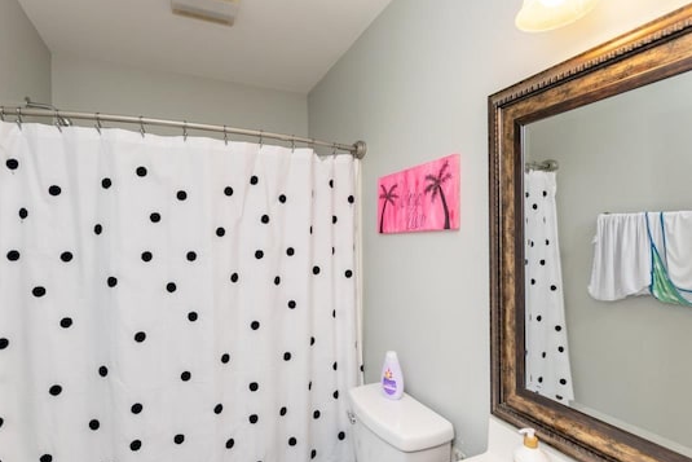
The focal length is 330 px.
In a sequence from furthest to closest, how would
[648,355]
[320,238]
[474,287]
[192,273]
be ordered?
[320,238] > [192,273] > [474,287] > [648,355]

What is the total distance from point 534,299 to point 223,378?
47.4 inches

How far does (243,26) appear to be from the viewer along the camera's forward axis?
1.64 metres

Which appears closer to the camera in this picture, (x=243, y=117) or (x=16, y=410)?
(x=16, y=410)

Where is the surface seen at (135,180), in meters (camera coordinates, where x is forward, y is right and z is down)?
(1.25, -0.82, -0.19)

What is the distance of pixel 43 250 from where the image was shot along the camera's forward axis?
113 centimetres

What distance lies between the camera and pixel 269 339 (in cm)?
145

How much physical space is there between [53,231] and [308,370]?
1.16 m

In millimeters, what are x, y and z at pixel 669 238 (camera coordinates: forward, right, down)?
(664, 605, 17)

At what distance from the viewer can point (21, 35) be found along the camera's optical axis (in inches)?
56.2

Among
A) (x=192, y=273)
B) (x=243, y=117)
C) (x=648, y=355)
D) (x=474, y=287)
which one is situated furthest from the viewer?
(x=243, y=117)

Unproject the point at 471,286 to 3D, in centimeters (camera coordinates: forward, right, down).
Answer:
(107, 39, 18)

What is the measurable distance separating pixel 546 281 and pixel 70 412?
164cm

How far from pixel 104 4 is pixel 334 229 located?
4.68ft

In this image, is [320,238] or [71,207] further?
[320,238]

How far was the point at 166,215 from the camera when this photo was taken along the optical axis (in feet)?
4.24

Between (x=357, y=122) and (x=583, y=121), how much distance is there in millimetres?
1090

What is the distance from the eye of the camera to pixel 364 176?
5.53 feet

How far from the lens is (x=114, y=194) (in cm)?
122

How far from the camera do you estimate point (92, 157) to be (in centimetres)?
120

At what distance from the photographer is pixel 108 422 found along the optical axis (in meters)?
1.20

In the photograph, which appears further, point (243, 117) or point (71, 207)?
point (243, 117)

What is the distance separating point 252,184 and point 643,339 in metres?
1.33
